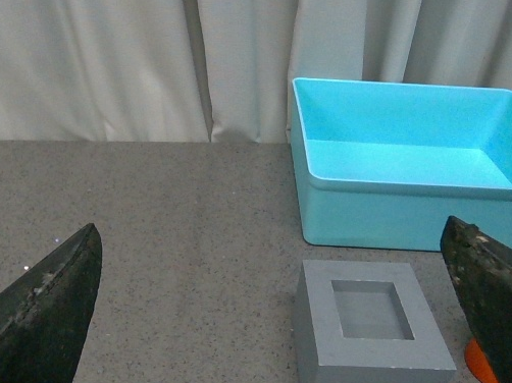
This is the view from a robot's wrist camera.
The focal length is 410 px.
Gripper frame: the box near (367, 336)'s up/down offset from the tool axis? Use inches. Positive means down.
7.7

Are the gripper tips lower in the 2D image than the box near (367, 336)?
no

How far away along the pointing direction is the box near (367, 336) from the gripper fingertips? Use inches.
4.4

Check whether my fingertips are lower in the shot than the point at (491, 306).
no

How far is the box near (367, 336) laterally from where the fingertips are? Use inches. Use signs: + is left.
-3.6

